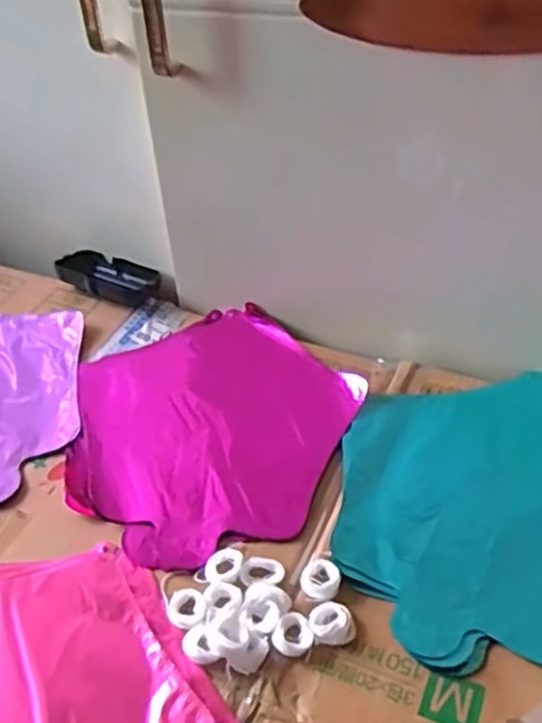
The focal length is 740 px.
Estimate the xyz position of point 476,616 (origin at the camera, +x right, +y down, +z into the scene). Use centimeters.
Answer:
(13.1, 16.6, 47.2)

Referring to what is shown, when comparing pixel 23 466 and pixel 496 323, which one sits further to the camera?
pixel 496 323

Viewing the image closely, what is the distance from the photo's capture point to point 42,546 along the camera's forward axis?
0.52 meters

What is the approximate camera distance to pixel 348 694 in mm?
438

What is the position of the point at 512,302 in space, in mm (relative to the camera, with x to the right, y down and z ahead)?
(211, -48, 684)

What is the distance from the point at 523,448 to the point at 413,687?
222mm

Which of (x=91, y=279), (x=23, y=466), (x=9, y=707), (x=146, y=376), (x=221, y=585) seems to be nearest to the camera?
(x=9, y=707)

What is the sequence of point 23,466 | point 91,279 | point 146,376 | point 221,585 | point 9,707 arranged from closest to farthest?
point 9,707, point 221,585, point 23,466, point 146,376, point 91,279

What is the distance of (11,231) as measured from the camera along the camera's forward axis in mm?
1364

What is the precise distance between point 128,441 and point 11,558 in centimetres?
13.4

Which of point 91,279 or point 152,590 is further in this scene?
point 91,279

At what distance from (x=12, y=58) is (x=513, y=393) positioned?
97.8 centimetres

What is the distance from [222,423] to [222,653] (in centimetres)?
21.3

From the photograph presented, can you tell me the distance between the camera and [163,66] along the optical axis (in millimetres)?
563

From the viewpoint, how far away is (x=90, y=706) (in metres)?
0.43

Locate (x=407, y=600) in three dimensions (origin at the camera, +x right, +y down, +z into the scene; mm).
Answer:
(88, 158, 477)

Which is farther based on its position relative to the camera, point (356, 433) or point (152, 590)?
point (356, 433)

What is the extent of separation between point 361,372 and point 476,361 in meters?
0.12

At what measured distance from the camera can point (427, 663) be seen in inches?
17.75

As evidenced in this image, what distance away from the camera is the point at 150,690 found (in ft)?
1.43

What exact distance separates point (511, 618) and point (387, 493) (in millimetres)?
122

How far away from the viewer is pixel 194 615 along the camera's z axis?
0.47 meters

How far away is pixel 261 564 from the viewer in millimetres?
500
